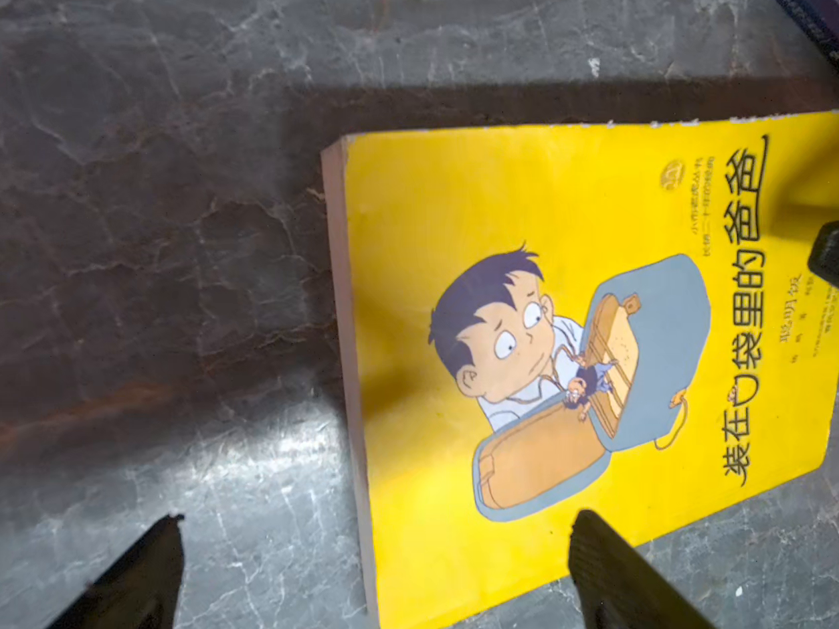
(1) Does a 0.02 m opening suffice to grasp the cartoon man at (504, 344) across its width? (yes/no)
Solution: No
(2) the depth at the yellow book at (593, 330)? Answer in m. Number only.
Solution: 0.142
